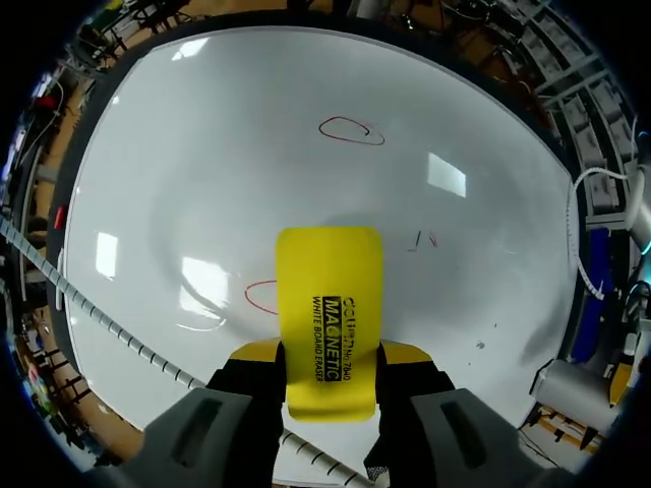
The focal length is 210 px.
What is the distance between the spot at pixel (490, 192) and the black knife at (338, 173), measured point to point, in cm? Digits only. Not visible
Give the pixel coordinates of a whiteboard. (202, 153)
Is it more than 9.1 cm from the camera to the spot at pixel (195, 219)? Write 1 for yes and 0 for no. 1
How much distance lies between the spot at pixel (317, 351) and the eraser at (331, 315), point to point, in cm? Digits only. 1.7
